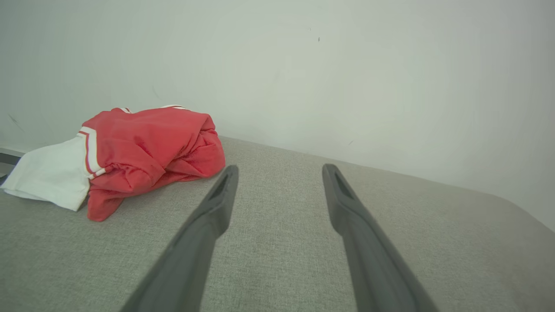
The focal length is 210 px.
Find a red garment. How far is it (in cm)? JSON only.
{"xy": [153, 146], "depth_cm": 23.2}
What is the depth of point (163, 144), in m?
0.243
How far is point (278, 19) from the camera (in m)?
0.492
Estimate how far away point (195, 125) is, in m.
0.306
